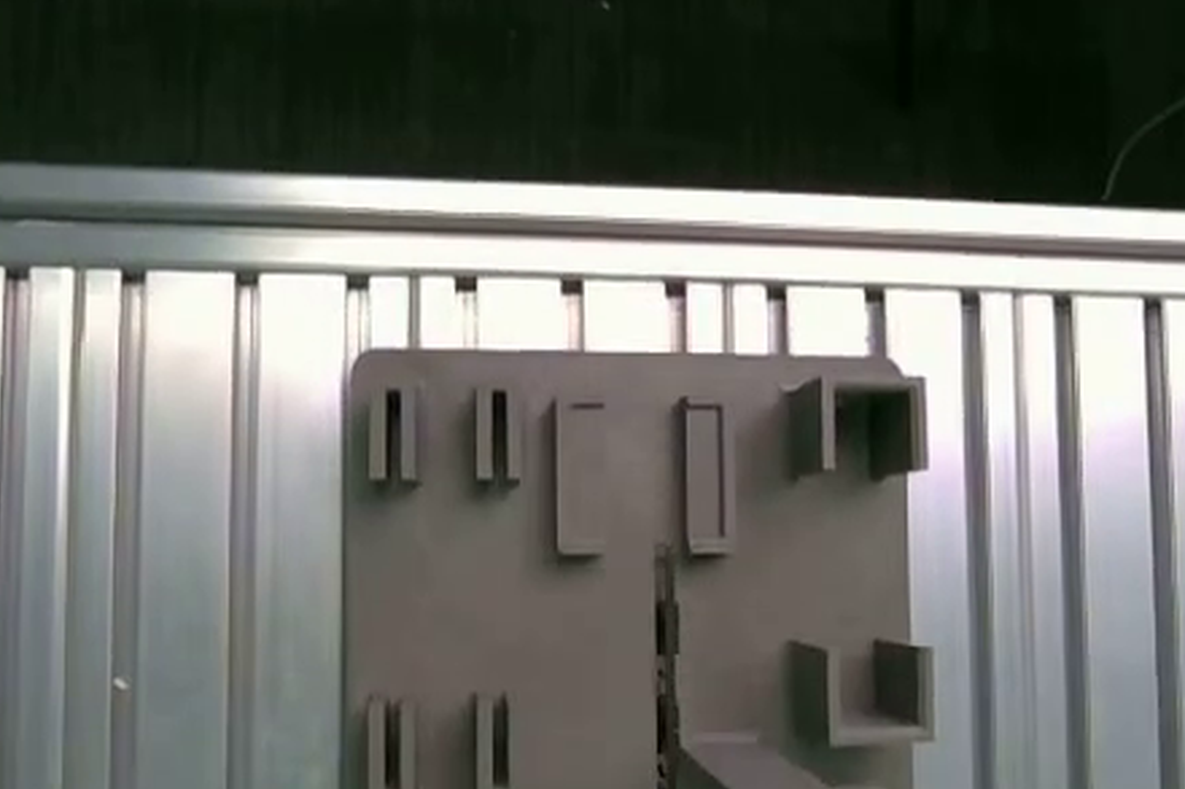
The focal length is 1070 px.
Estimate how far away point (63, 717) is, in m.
0.370
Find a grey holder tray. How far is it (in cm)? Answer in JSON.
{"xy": [518, 480], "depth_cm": 36.7}
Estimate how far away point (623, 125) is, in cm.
124.8
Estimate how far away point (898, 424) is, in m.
0.382
